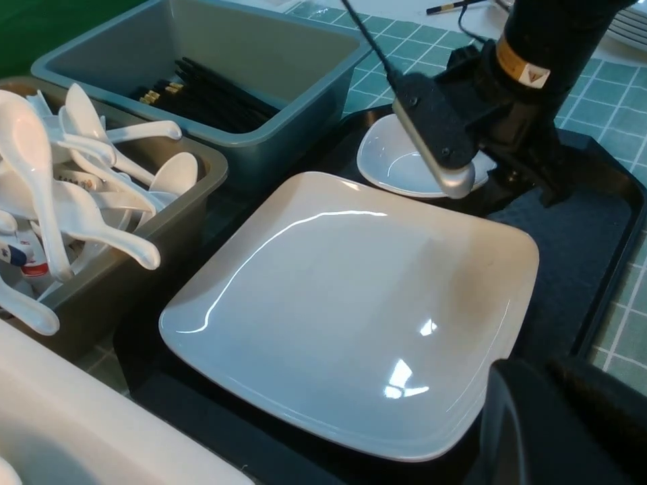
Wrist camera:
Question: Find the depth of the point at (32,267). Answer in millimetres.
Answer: 438 mm

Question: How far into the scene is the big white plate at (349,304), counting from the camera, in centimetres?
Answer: 48.3 cm

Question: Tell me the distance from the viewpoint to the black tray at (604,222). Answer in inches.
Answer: 21.6 in

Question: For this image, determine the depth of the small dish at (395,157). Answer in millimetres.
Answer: 619 mm

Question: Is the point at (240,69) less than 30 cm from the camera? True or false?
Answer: false

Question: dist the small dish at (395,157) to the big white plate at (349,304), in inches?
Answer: 7.8 in

